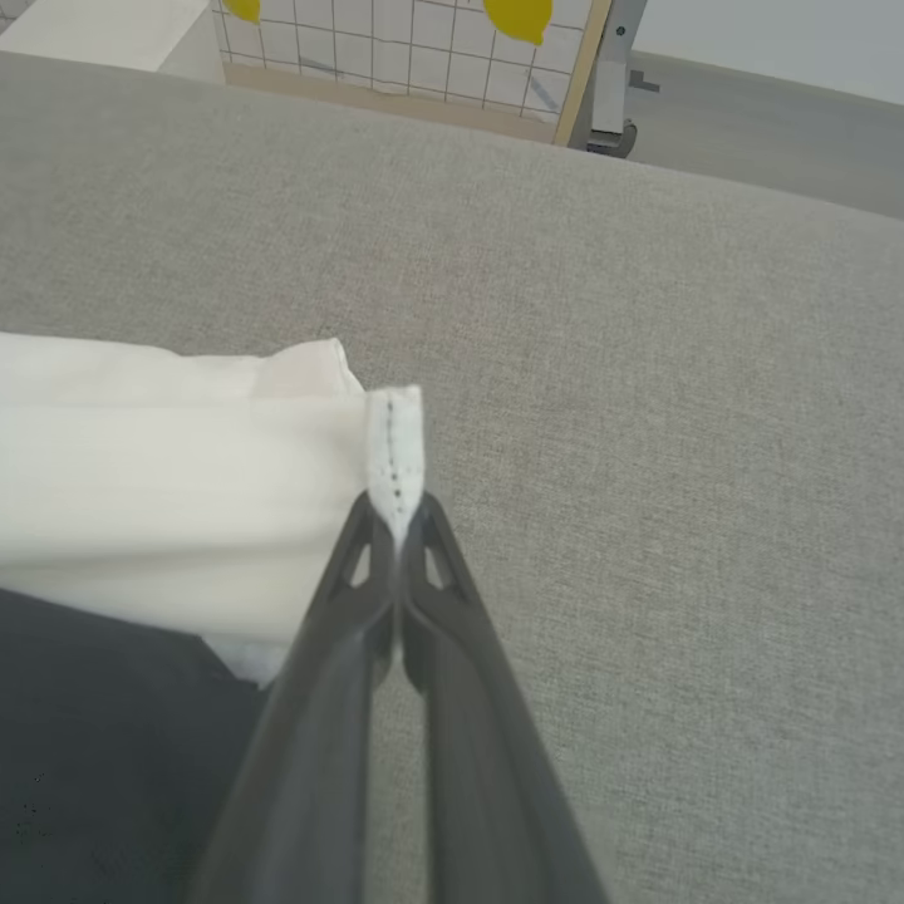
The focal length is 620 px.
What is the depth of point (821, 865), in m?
0.164
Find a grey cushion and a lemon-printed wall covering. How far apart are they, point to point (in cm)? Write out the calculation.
Grey cushion: pixel (805, 422), depth: about 22.6 cm
Lemon-printed wall covering: pixel (465, 52), depth: about 68.6 cm
Gap across the image: about 44.2 cm
Depth gap = 68.6 - 22.6 = 46.0 cm
Straight-line distance = sqrt(gap across the image^2 + depth gap^2) = sqrt(44.2^2 + 46.0^2) = 63.8 cm
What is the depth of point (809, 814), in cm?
16.9
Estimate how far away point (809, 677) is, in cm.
18.5
